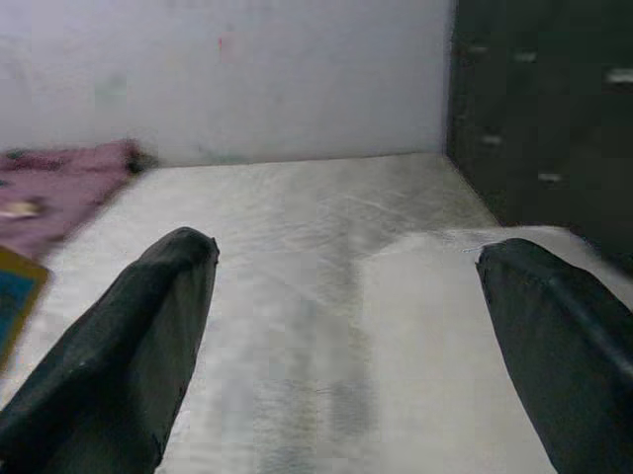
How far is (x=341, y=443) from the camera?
1.589ft

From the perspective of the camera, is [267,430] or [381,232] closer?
[267,430]

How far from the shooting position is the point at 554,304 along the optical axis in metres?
0.072

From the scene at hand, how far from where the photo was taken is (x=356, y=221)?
3.216 ft

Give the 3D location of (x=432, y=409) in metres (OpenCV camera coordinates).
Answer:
(0.106, 0.161, 0.369)

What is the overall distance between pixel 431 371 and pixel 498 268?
340 mm

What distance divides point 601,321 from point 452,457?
12.40 inches

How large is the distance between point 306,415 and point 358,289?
0.904ft

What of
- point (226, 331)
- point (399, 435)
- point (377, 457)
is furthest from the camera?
point (226, 331)

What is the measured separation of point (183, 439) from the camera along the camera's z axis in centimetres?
50.2

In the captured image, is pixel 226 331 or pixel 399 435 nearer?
pixel 399 435

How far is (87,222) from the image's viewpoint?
1.091 meters

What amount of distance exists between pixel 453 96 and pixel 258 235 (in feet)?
2.369

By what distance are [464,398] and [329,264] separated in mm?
491

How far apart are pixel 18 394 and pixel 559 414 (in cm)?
8.6

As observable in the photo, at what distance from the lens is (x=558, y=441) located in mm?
73

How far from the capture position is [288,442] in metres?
0.490

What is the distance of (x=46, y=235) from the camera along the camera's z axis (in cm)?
98.5

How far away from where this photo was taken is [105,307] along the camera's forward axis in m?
0.064

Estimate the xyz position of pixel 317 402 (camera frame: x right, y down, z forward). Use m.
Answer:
(0.001, 0.225, 0.537)

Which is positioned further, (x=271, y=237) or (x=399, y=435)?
(x=271, y=237)

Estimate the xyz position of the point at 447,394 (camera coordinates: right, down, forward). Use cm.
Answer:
(12.0, 14.7, 36.9)

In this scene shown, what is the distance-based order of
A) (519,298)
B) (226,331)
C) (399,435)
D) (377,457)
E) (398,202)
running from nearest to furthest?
(519,298)
(399,435)
(377,457)
(226,331)
(398,202)
